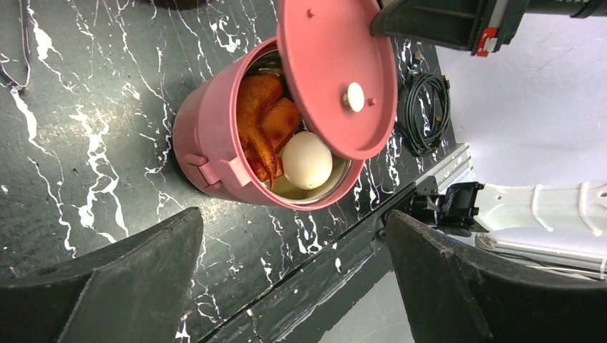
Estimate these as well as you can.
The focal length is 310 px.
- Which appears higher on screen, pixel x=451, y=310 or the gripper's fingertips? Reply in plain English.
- In the image, the gripper's fingertips appear higher than pixel x=451, y=310.
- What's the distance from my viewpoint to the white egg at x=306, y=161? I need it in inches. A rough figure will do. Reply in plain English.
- About 11 inches from the camera.
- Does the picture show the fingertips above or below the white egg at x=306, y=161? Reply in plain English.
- In the picture, the fingertips are below the white egg at x=306, y=161.
